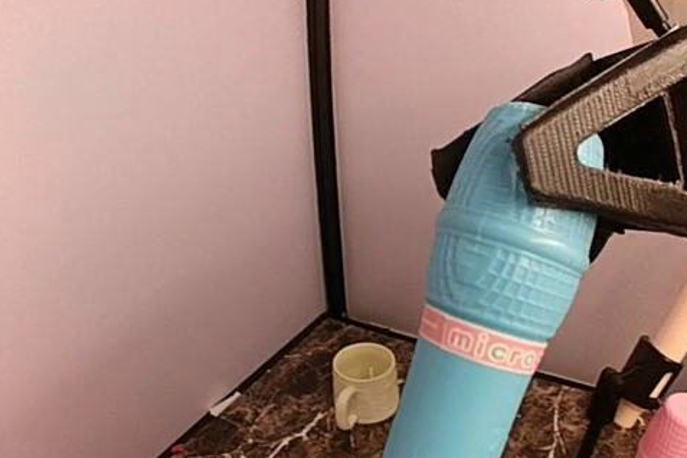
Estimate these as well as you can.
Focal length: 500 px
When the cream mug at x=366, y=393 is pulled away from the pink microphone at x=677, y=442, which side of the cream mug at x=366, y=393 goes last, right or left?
right
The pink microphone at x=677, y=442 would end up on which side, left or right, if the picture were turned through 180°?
left
